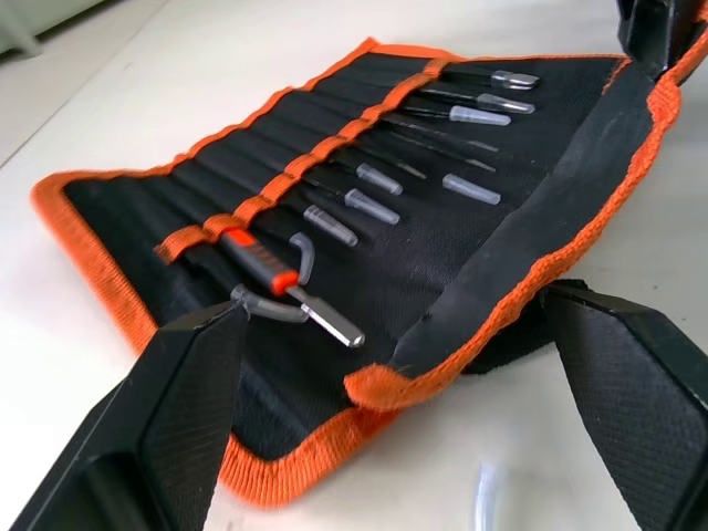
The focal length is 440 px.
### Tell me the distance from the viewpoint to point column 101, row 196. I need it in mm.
179 mm

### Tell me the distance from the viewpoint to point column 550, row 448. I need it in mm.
98 mm

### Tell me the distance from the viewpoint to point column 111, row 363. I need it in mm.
126 mm

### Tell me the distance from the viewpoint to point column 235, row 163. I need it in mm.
192 mm

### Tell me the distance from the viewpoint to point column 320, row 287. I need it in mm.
142 mm

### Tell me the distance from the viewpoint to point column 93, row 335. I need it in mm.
133 mm

